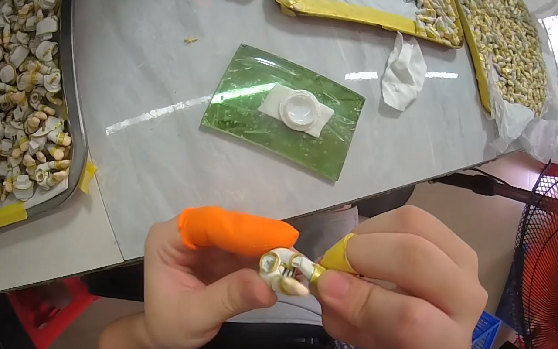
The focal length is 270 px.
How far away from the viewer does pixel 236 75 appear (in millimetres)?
175

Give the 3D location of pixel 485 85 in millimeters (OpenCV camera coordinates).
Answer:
(228, -107, 219)

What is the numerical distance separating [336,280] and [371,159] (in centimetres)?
13.6

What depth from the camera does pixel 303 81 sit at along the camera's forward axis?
0.185m

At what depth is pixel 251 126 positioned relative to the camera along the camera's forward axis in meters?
0.180

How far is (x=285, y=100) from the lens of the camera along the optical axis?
179mm

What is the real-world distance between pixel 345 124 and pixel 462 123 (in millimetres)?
148

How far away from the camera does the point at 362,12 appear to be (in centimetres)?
19.1

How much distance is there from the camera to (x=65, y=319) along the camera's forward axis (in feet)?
1.940

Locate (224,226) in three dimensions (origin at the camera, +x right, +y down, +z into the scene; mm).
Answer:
(-23, 22, 112)

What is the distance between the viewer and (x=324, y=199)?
201 millimetres

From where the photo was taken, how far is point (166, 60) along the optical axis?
0.166 metres

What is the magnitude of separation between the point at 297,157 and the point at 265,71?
0.215ft

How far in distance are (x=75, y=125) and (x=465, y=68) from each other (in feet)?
1.182

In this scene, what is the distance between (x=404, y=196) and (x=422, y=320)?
1078 millimetres

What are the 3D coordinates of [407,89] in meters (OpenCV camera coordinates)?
(0.109, -0.074, 0.202)

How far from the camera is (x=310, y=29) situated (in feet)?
0.610
